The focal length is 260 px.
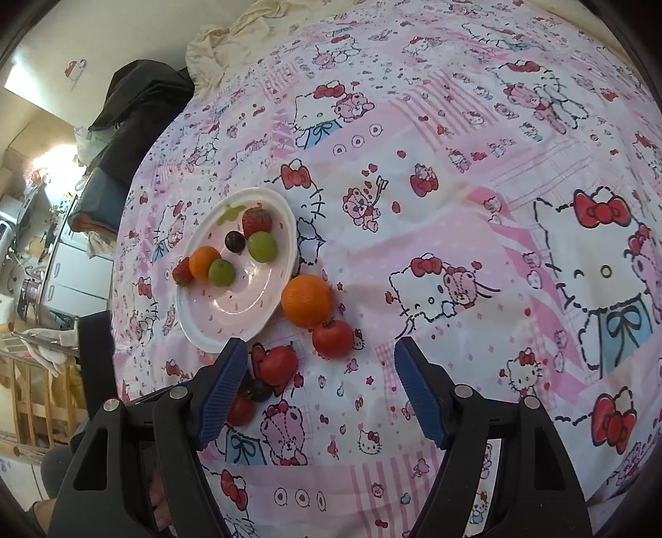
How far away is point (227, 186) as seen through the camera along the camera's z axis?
337mm

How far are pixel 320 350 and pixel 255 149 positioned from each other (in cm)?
30.8

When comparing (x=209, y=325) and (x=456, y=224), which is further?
(x=209, y=325)

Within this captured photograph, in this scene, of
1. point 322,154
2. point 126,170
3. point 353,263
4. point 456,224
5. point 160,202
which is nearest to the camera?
point 456,224

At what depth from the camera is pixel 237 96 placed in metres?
0.465

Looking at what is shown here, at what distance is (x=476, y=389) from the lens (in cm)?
12.8

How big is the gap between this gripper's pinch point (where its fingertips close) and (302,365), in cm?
9.2

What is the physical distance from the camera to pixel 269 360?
20.6 centimetres

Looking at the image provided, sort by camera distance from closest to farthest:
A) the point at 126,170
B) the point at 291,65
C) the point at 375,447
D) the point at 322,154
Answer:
the point at 375,447
the point at 322,154
the point at 291,65
the point at 126,170

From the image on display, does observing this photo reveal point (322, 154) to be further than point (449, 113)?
Yes

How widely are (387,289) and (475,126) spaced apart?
17.0 cm

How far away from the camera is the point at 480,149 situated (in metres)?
0.164

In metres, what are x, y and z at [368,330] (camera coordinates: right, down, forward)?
(0.036, 0.041, 0.187)

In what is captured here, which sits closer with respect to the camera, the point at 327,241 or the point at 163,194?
the point at 327,241

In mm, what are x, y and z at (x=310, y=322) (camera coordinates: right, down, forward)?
(-8, 36, 195)

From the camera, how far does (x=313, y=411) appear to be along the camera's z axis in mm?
185

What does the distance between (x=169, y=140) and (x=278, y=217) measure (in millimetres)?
538

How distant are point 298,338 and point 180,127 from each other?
0.697 meters

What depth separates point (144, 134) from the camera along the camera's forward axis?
686mm

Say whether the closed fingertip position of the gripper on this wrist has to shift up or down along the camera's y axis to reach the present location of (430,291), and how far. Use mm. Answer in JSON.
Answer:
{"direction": "up", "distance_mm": 25}

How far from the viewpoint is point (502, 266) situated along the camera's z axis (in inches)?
5.38

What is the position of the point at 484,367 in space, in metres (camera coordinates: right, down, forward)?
(0.104, 0.059, 0.130)

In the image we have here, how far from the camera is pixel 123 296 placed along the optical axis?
40.3cm

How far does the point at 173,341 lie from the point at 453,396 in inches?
13.14

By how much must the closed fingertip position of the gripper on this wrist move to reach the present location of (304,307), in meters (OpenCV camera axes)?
(-0.014, -0.012, 0.065)

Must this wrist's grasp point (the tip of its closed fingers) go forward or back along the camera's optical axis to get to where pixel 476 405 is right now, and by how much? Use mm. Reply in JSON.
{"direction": "back", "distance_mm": 67}

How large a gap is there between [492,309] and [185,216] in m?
0.426
